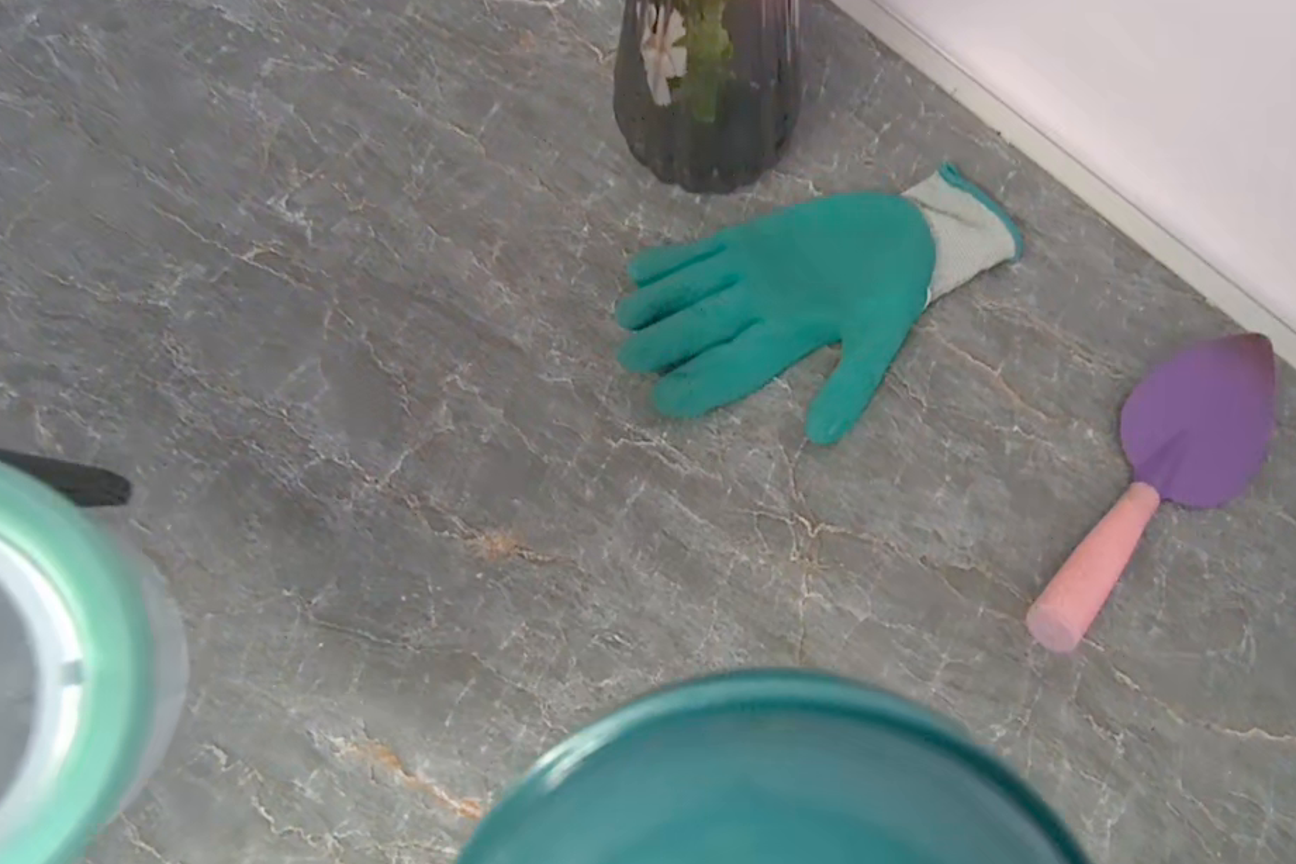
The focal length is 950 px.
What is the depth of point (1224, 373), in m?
0.511
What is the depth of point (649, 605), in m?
0.447
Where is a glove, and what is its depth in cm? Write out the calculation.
Position in the image: (829, 270)
Edge pixels: (654, 372), (982, 271)
Size in the image = √((982 - 654)² + (372 - 271)²) = 343 px
Actual size ≈ 18.8 cm
Depth = focal length · actual size / size in the image = 950 · 18.8 / 343 = 52.1 cm
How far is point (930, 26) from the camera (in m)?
0.566
